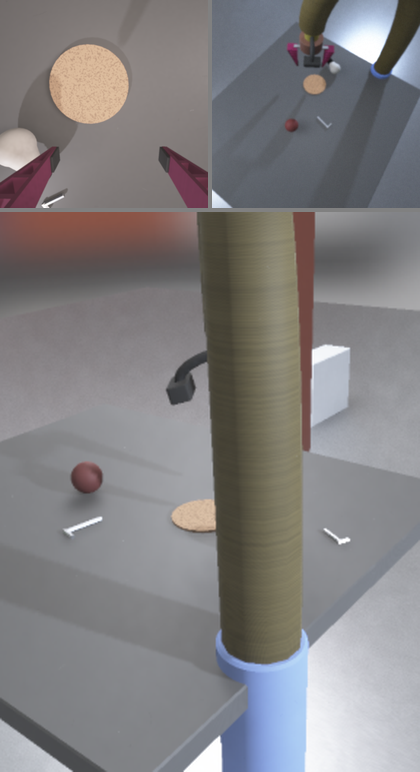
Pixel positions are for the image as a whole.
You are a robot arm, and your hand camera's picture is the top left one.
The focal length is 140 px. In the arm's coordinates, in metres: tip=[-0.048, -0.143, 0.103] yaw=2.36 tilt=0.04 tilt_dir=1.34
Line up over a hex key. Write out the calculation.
Hex key: pixel (52, 200)
Where the gripper would land: (107, 128)
Gap right in the picture ≈ -0.081 m
Gap up in the picture ≈ -0.113 m
Picture right, in the arm's axes = (cos(yaw), sin(yaw)) = (cos(2.36), sin(2.36)) = (-0.710, 0.704)
Picture up, in the arm's axes = (-sin(yaw), cos(yaw)) = (-0.704, -0.710)
Move = gap right × picture right + gap up × picture up = -0.081 × (-0.710, 0.704) + (-0.113) × (-0.704, -0.710) = (0.137, 0.023) m
Goal = tip + move = (-0.048, -0.143) + (0.137, 0.023) = (0.089, -0.120) m
Distance to move = √(0.137² + 0.023²) = 0.139 m
Lined up to begin with (within 0.02 m)? 0.139 ≥ 0.02, so no
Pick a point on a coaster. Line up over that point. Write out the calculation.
Coaster: pixel (88, 84)
Where the gripper would land: (107, 128)
Gap right in the picture ≈ -0.022 m
Gap up in the picture ≈ 0.059 m
Picture right, in the arm's axes = (cos(yaw), sin(yaw)) = (cos(2.36), sin(2.36)) = (-0.710, 0.704)
Picture up, in the arm's axes = (-sin(yaw), cos(yaw)) = (-0.704, -0.710)
Move = gap right × picture right + gap up × picture up = -0.022 × (-0.710, 0.704) + 0.059 × (-0.704, -0.710) = (-0.026, -0.057) m
Goal = tip + move = (-0.048, -0.143) + (-0.026, -0.057) = (-0.074, -0.200) m
Distance to move = √((-0.026)² + (-0.057)²) = 0.063 m
Lined up to begin with (within 0.02 m)? 0.063 ≥ 0.02, so no
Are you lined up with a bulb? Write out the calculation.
Bulb: pixel (17, 148)
Where the gripper would land: (107, 128)
Gap right in the picture ≈ -0.095 m
Gap up in the picture ≈ -0.004 m
Picture right, in the arm's axes = (cos(yaw), sin(yaw)) = (cos(2.36), sin(2.36)) = (-0.710, 0.704)
Picture up, in the arm's axes = (-sin(yaw), cos(yaw)) = (-0.704, -0.710)
Move = gap right × picture right + gap up × picture up = -0.095 × (-0.710, 0.704) + (-0.004) × (-0.704, -0.710) = (0.070, -0.064) m
Goal = tip + move = (-0.048, -0.143) + (0.070, -0.064) = (0.022, -0.207) m
Distance to move = √(0.070² + (-0.064)²) = 0.095 m
Lined up (within 0.02 m)? 0.095 ≥ 0.02, so no
